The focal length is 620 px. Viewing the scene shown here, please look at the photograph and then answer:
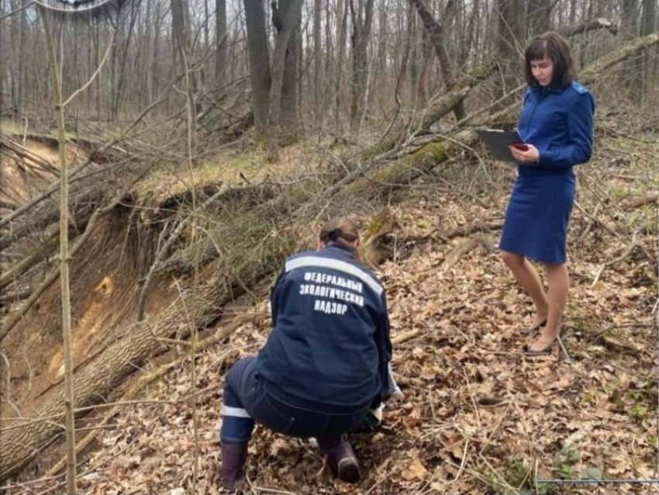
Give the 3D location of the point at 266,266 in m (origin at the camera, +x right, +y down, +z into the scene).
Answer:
(-0.70, 0.21, 6.91)

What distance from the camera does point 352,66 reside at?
600 inches

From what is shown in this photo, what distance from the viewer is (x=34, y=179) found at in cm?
1075

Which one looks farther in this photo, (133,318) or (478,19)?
(478,19)

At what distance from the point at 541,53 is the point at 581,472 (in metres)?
2.18

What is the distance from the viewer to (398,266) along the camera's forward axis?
20.8 feet

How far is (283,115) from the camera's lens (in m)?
12.1

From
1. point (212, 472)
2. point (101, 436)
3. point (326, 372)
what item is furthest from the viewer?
point (101, 436)

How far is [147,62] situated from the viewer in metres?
23.8

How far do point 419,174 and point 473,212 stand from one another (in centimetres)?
113

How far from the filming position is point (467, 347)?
4.28m

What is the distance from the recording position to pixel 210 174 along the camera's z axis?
9891 millimetres

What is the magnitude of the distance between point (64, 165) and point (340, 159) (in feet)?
20.7

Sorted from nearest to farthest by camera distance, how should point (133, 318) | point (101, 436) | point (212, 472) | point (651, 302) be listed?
point (212, 472) < point (651, 302) < point (101, 436) < point (133, 318)

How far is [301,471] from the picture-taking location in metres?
3.55

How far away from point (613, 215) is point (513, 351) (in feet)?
8.60

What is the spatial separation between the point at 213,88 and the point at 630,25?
8.31 meters

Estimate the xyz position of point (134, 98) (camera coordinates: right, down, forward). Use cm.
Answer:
(-702, -535, 2247)

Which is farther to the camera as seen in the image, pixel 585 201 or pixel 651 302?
pixel 585 201

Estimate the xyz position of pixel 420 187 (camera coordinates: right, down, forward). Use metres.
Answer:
(1.13, -0.75, 7.75)

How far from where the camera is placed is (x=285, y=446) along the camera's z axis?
371 centimetres

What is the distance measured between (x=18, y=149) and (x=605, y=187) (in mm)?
8225

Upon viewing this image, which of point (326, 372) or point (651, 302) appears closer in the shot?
point (326, 372)
